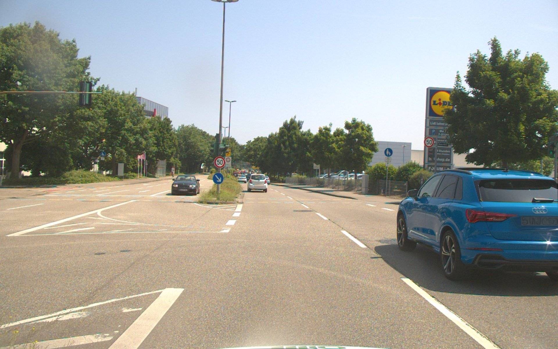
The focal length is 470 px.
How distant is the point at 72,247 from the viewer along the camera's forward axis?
31.2ft

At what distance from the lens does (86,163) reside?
61552 millimetres

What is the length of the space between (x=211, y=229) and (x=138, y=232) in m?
1.93

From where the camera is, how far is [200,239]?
35.1ft

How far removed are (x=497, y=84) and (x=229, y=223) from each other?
717 inches

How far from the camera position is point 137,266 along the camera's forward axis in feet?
24.7

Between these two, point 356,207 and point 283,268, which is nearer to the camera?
point 283,268

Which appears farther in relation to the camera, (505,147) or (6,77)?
(6,77)

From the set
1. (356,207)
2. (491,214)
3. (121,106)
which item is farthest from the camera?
(121,106)

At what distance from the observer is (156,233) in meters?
11.6

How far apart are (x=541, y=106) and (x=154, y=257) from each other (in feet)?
75.8

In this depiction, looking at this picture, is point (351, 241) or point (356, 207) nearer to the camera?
point (351, 241)

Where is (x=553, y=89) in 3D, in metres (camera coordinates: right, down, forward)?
(14.25, -4.11, 24.73)

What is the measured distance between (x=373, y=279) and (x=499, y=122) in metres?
23.0

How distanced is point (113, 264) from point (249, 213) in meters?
9.93

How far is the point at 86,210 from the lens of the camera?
1818cm

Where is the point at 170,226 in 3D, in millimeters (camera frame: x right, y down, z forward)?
(-3218, 1483, 13306)

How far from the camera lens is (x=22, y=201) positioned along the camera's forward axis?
23.8 m

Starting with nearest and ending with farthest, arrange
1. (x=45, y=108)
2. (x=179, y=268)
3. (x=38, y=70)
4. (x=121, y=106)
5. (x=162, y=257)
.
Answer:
1. (x=179, y=268)
2. (x=162, y=257)
3. (x=38, y=70)
4. (x=45, y=108)
5. (x=121, y=106)

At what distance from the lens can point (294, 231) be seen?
40.6ft

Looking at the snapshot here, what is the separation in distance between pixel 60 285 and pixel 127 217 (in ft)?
32.1

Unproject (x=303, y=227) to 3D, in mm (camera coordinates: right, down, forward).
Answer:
(565, 1504, 13261)

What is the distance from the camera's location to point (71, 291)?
5992 mm
